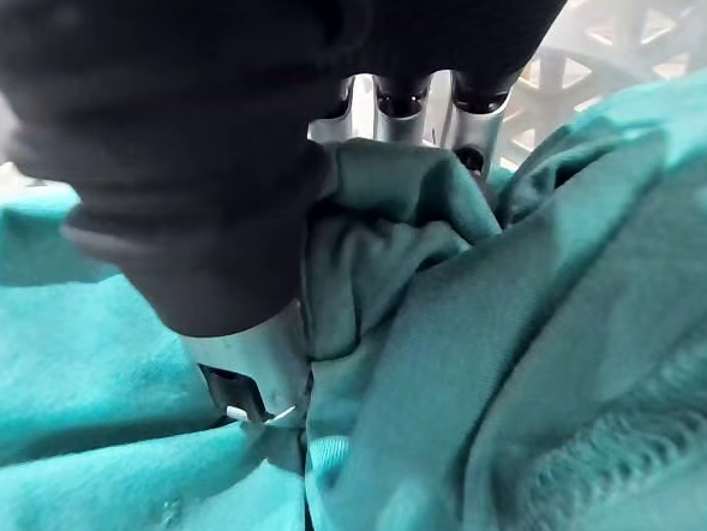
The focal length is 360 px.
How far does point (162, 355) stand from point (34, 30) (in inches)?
2.58

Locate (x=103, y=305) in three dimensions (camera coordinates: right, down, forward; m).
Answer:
(-0.057, 0.009, 0.083)

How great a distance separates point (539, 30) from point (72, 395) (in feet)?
0.35

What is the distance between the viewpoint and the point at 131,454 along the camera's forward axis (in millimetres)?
72

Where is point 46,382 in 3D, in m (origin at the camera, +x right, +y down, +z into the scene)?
(-0.063, 0.024, 0.074)

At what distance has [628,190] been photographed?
0.198 feet

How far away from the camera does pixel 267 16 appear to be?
0.04 meters

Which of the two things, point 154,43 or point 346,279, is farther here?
point 346,279

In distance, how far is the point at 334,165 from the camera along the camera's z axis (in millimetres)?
71

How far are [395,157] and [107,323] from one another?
73 millimetres

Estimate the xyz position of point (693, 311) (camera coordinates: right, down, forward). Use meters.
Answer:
(0.049, 0.007, 0.051)

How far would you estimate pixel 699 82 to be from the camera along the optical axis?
7.7cm

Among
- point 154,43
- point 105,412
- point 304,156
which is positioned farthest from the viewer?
point 105,412

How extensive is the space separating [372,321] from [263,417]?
32mm

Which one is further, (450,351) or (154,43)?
(450,351)

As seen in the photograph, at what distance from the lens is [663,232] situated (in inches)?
2.23

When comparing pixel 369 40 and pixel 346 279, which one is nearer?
pixel 369 40

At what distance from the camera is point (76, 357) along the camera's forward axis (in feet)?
0.25

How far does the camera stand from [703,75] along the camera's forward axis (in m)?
0.08

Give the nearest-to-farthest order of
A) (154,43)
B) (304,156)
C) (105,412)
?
(154,43) → (304,156) → (105,412)

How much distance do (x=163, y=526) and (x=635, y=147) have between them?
0.368 feet

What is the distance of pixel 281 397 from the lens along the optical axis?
7.4 centimetres

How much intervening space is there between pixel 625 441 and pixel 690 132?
0.05 meters
